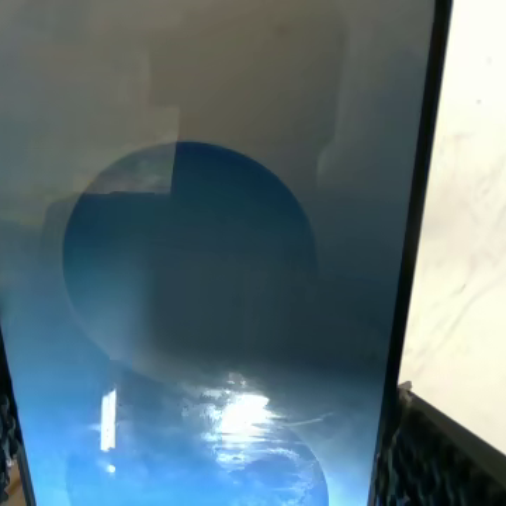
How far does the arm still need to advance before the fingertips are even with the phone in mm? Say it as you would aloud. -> Five millimetres
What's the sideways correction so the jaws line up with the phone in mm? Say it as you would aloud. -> One millimetre left
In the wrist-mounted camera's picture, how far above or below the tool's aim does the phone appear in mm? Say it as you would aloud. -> Fifty-seven millimetres up
